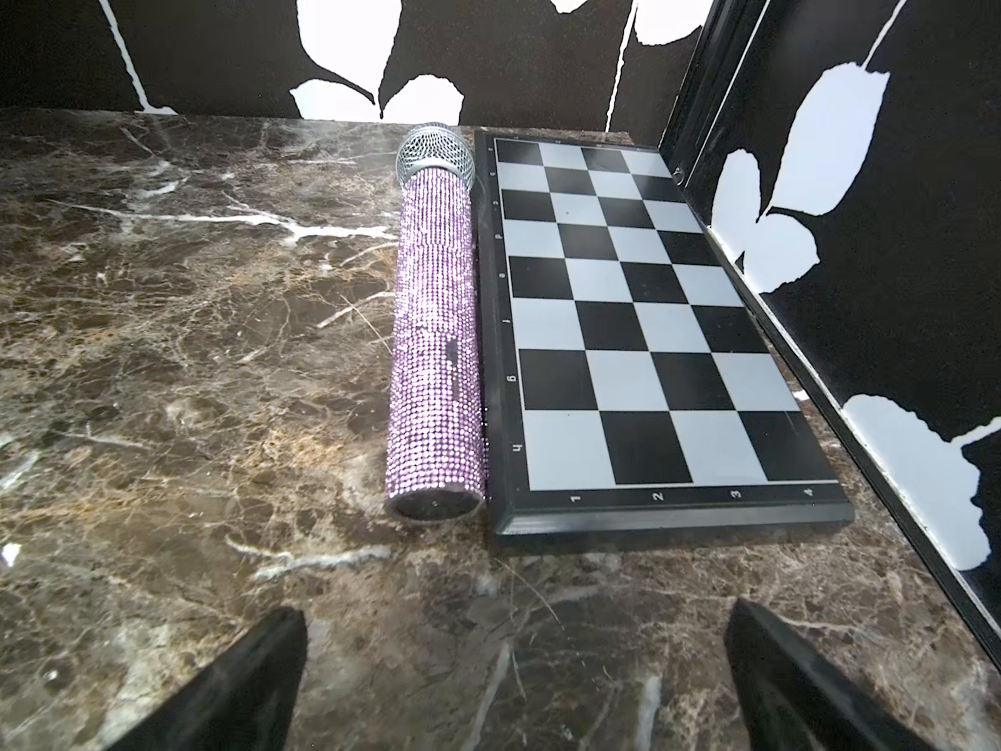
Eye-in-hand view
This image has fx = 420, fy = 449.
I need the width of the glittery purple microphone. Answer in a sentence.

From the image, the width of the glittery purple microphone is estimated at 3.6cm.

